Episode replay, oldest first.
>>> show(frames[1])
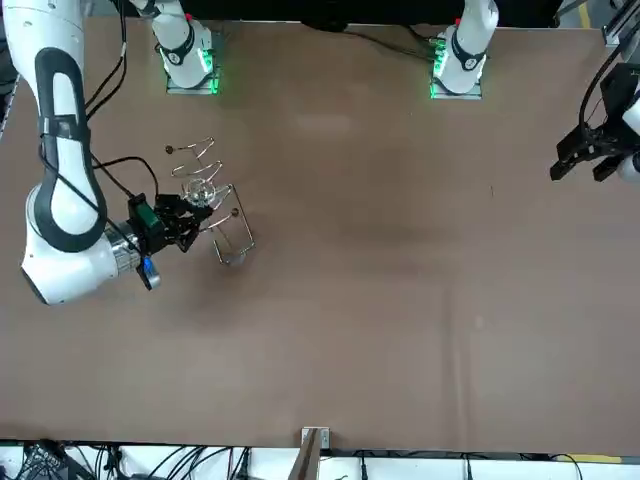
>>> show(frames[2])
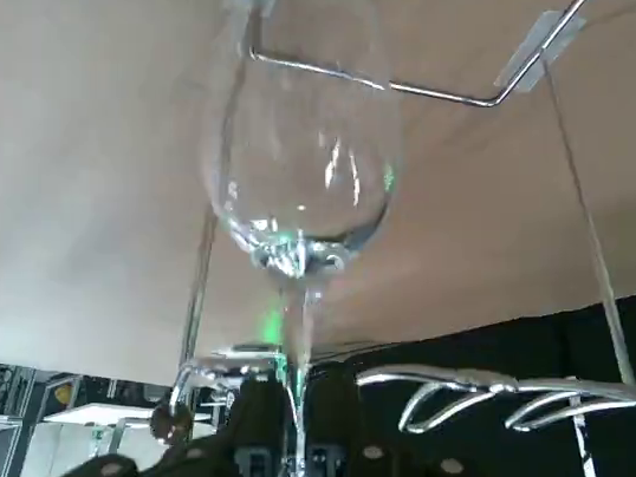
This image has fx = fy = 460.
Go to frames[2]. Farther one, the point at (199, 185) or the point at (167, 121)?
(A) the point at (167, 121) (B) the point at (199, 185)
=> B
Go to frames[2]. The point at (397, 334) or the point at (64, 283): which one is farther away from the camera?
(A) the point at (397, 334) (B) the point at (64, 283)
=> A
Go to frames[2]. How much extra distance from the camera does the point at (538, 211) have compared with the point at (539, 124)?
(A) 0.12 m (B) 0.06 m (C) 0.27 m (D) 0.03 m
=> A
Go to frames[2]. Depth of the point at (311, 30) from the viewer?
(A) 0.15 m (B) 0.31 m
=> B
